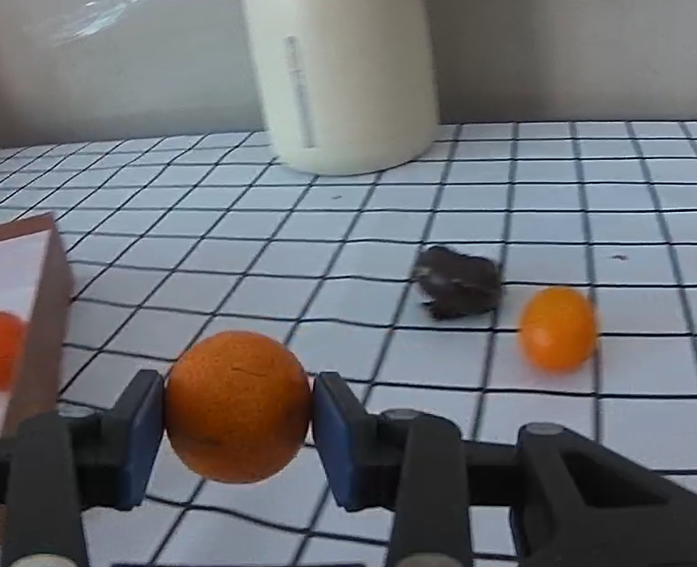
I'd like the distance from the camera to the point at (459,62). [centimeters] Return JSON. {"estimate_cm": 53.7}
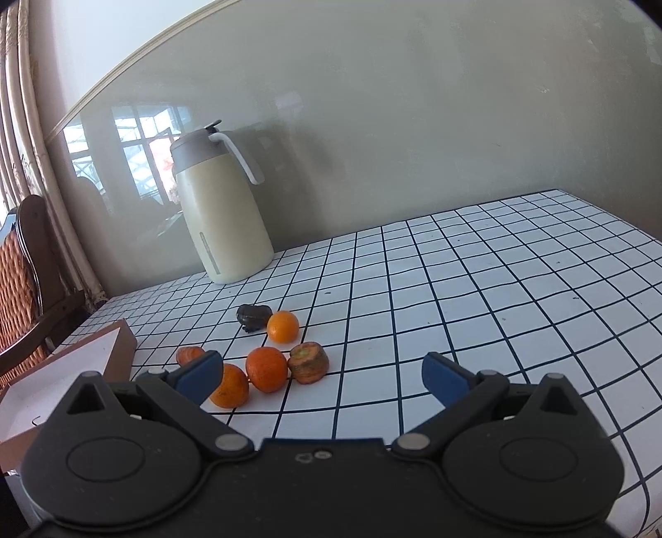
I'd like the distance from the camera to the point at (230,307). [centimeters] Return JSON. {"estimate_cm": 44.7}
